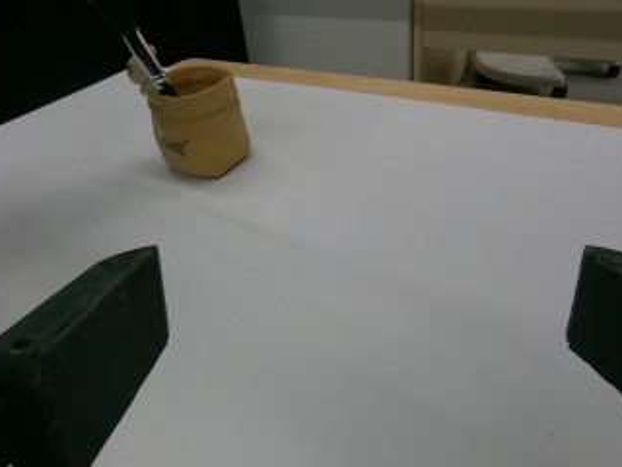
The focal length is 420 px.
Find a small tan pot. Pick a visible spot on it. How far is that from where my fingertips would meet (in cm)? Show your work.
Where the fingertips would meet: pixel (361, 258), depth ~ 11.2 cm
Small tan pot: pixel (201, 133), depth ~ 34.6 cm
Forward = object depth - fingertip depth = 34.6 - 11.2 = 23.4 cm
Right of the fingertips ~ -11.2 cm
Down from the fingertips ~ -8.8 cm
Total distance = sqrt(forward**2 + right**2 + down**2) = sqrt(23.4**2 + (-11.2)**2 + (-8.8)**2) = 27.4 cm
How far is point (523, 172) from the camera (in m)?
0.33
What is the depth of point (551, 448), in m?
0.18
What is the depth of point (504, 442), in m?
0.18
